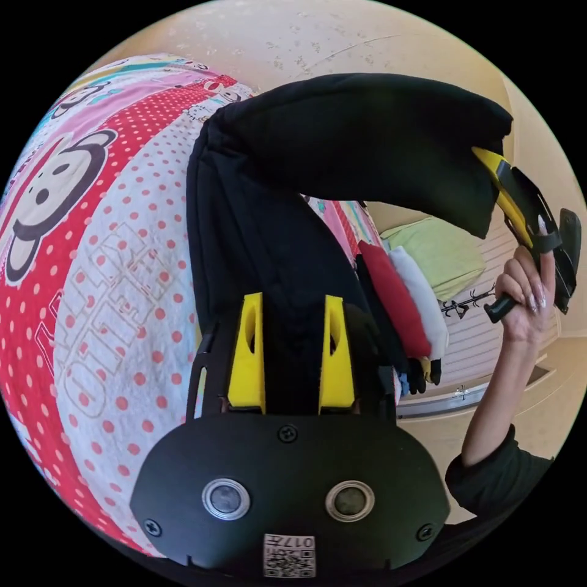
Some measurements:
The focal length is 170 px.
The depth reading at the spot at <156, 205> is 11.2 centimetres.
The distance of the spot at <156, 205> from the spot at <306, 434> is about 19.6 centimetres.
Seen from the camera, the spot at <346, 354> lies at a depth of 7.9 centimetres.
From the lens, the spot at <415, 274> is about 42.4 centimetres away.
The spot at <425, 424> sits 109.2 centimetres from the camera.
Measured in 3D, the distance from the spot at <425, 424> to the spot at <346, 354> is 192.3 centimetres.
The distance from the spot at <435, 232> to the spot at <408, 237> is 35.1 centimetres.
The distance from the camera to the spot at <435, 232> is 159.6 centimetres.
